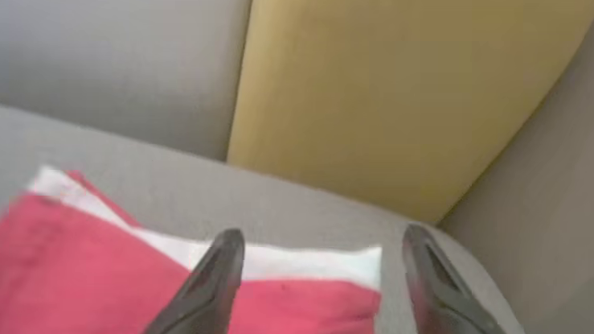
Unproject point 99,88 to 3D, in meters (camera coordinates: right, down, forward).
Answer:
(-0.216, -0.084, 0.455)

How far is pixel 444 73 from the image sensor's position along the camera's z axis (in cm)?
39.6

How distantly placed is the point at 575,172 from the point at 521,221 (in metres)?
0.08

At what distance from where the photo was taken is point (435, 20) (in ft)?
1.20

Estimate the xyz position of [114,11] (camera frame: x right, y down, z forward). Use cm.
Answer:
(-22.2, -18.8, 51.2)

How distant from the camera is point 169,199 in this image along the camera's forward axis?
0.28m

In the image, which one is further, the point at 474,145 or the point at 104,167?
the point at 474,145

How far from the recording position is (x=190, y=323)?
0.251ft

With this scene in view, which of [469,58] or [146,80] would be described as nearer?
[469,58]

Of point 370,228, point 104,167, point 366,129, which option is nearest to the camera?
point 104,167

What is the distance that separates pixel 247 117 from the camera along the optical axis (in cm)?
48.0

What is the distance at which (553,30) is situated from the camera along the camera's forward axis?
0.37 m

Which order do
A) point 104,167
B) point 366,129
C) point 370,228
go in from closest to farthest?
point 104,167, point 370,228, point 366,129

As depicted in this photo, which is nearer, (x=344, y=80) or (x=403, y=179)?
(x=344, y=80)

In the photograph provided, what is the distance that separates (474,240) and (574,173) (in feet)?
0.48

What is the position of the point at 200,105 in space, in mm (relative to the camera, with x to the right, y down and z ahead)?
(-119, -76, 511)

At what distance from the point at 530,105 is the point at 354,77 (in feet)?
0.65

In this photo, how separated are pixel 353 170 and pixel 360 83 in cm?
10.9

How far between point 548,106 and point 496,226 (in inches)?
5.84

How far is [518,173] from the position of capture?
0.45 metres

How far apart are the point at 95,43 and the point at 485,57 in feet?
1.36

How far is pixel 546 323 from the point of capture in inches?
14.59

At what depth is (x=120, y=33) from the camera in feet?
1.60
